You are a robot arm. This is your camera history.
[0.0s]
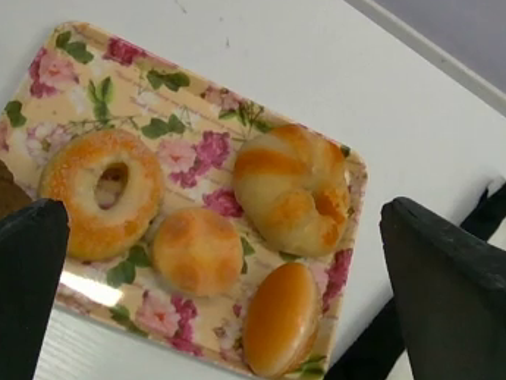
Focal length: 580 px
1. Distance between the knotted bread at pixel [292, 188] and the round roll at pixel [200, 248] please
87 millimetres
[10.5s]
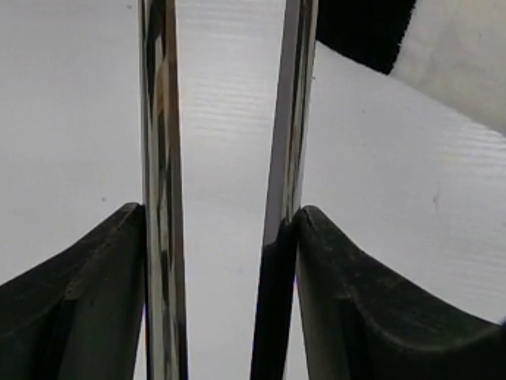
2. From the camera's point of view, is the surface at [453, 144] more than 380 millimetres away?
No
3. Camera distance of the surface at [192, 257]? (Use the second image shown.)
310 millimetres
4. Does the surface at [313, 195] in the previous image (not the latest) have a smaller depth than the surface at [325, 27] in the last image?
No
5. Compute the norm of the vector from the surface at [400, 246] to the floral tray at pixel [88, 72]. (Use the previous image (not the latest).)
374 millimetres
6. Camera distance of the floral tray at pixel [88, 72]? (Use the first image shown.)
455 millimetres
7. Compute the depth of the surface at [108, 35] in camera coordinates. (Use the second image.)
264 millimetres
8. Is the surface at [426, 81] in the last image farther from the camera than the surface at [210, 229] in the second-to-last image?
No
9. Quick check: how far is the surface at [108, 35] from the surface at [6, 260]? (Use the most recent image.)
154 millimetres
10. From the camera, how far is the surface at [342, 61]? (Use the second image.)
250 millimetres
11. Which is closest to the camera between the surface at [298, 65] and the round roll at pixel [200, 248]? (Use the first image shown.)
The round roll at pixel [200, 248]
